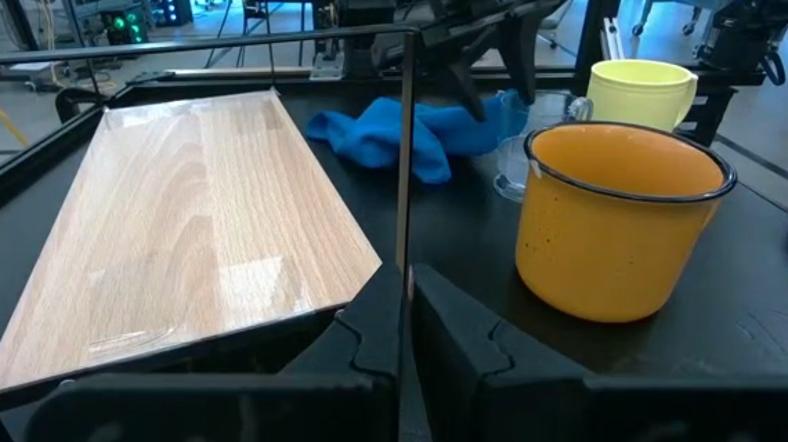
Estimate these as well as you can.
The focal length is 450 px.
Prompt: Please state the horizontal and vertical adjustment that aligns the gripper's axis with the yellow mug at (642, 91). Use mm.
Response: right by 247 and up by 17

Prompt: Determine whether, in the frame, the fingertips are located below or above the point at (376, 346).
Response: above

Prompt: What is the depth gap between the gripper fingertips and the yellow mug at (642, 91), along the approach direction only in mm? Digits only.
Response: 330

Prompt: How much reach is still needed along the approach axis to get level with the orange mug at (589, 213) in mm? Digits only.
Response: 136

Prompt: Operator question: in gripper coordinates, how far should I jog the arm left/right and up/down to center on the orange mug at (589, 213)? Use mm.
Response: right by 115 and down by 32

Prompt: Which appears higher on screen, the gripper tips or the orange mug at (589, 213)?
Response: the orange mug at (589, 213)

